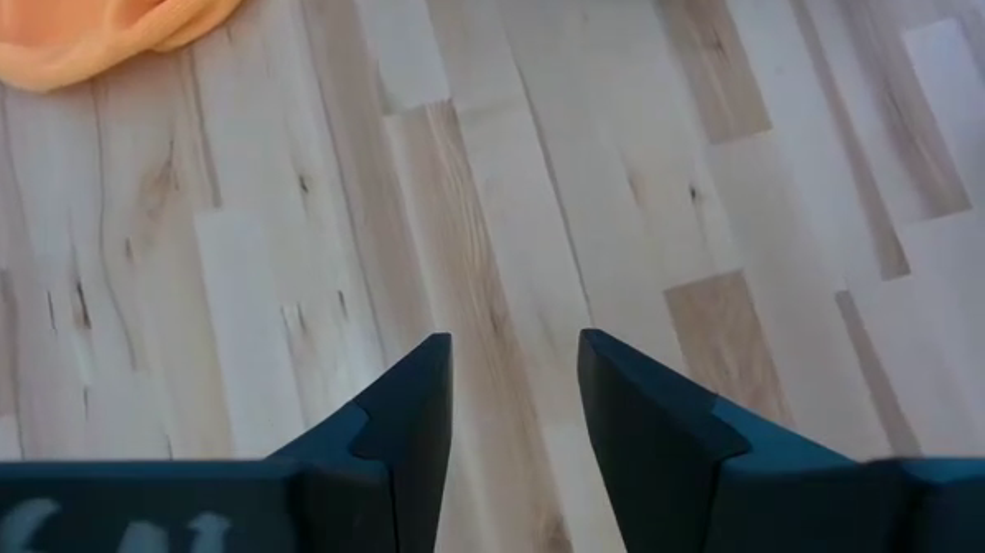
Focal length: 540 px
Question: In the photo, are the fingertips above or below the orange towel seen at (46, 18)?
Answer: below

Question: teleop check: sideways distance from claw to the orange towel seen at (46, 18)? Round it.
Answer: 27 cm to the left

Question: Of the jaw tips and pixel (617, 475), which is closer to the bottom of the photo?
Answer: pixel (617, 475)

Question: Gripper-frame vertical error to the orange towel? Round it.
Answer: 9 cm up

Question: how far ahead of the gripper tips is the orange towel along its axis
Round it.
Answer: approx. 26 cm

